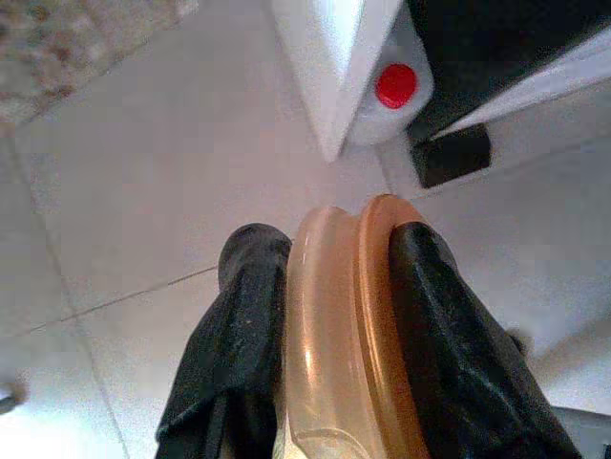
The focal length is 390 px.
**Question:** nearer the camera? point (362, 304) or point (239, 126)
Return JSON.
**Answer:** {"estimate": "point (362, 304)"}

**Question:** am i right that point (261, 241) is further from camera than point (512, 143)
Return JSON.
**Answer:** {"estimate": false}

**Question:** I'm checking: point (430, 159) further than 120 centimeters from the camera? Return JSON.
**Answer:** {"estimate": false}

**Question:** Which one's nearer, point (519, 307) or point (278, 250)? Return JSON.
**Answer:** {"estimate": "point (278, 250)"}

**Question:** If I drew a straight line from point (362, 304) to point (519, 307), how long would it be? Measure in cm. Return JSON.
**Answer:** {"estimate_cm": 64.5}

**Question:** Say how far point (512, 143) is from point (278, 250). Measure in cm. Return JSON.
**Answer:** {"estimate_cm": 61.8}

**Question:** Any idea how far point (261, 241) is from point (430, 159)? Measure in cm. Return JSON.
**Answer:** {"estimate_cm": 52.5}

